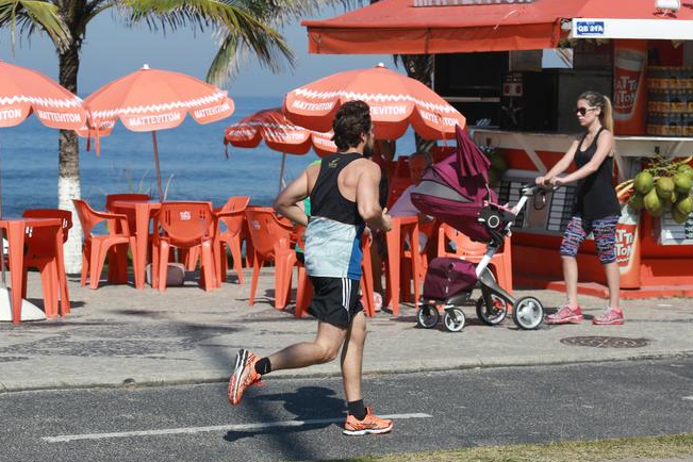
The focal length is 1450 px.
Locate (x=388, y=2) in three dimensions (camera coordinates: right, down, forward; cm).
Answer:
(48, -263, 1676)

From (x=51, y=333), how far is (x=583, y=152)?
14.8 feet

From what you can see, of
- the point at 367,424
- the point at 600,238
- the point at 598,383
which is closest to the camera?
the point at 367,424

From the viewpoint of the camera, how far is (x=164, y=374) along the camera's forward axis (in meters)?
9.31

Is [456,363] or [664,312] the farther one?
[664,312]

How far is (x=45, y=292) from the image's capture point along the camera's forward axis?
12465 mm

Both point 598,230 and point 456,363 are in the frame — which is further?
point 598,230

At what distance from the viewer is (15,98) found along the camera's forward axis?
39.1 ft

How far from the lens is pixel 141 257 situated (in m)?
14.6

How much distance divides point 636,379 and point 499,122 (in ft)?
23.5

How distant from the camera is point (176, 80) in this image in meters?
15.0

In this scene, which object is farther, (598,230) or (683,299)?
(683,299)

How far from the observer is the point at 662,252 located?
14.3m

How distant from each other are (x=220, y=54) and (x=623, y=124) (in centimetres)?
988

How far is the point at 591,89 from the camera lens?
15625 millimetres

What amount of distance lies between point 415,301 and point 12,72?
4076 millimetres

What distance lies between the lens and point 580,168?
38.6 feet

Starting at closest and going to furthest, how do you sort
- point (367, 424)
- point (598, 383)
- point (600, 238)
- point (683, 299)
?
point (367, 424)
point (598, 383)
point (600, 238)
point (683, 299)

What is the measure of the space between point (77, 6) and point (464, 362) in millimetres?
10774

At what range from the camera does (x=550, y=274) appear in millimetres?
15042

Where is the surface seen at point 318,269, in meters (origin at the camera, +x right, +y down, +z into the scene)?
(-0.15, 0.20, 7.62)

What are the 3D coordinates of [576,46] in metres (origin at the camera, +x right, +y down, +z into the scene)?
(2.46, -1.97, 15.53)

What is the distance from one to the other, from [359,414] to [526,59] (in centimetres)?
1024
